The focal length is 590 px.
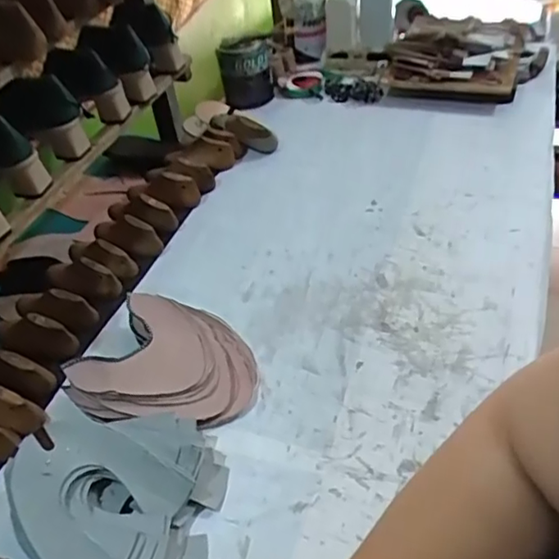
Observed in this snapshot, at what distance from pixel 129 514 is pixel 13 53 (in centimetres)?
62.0

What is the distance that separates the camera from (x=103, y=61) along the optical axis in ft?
3.39

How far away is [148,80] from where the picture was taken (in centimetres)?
110.4

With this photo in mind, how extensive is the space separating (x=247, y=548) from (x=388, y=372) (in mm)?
270

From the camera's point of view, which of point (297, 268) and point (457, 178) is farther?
point (457, 178)

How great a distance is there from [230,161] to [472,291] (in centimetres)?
53.3

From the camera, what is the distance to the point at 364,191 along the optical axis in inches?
38.59

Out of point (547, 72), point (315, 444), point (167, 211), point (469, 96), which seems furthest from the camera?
point (547, 72)

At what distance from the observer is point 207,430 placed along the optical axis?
2.297 feet

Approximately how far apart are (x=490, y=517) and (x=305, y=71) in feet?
3.69

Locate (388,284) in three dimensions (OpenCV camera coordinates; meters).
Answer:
(0.157, 0.006, 0.841)

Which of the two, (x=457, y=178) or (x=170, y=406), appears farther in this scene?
(x=457, y=178)

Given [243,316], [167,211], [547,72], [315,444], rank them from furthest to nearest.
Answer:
[547,72], [167,211], [243,316], [315,444]

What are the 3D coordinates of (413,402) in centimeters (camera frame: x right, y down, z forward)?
(15.9, 14.6, 69.6)

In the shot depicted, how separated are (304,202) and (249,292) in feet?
0.75

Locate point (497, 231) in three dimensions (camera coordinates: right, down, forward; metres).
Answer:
(0.337, -0.074, 0.905)

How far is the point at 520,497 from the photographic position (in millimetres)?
370

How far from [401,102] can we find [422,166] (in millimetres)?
242

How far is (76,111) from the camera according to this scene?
955mm

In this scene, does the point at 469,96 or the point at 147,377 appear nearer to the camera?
the point at 147,377

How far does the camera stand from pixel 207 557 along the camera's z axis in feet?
1.94

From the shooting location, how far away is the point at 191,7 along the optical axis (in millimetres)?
1884

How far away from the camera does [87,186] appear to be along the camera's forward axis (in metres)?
1.38
